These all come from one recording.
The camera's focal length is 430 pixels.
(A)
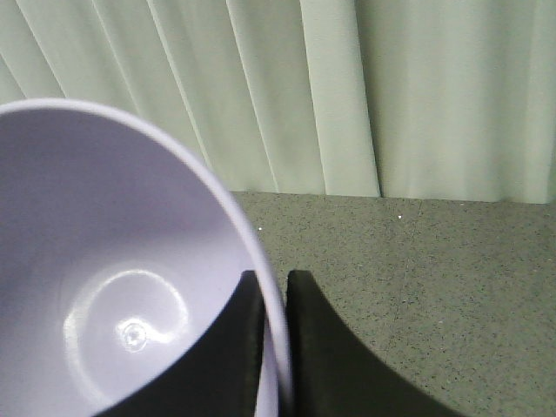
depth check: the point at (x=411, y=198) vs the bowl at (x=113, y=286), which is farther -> The point at (x=411, y=198), I'd say.
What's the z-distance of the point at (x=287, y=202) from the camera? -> Close to 29.7 inches.
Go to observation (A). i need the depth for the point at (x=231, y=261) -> Maybe 5.8 inches.
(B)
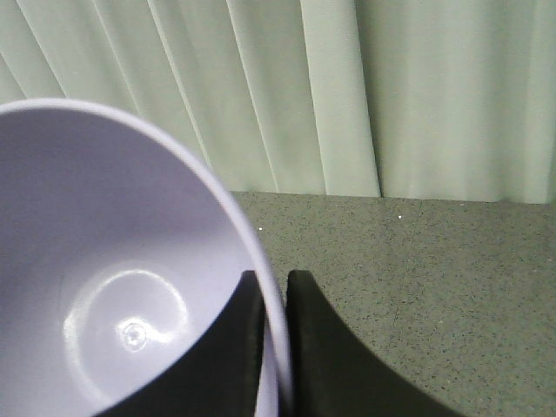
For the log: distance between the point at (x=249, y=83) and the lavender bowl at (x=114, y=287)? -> I get 21.7 inches.
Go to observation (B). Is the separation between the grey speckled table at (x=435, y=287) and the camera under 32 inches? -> yes
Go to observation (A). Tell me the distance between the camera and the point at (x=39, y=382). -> The camera is 6.1 inches from the point at (x=39, y=382).
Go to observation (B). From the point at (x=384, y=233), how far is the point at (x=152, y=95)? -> The distance is about 18.4 inches.
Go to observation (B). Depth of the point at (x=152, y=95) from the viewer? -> Its depth is about 30.0 inches.
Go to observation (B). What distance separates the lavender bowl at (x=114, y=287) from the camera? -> Around 6.6 inches.
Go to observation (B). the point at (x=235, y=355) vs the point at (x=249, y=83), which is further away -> The point at (x=249, y=83) lies farther out.
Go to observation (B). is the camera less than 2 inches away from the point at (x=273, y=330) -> no
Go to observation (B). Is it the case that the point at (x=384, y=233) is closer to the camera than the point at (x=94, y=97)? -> yes
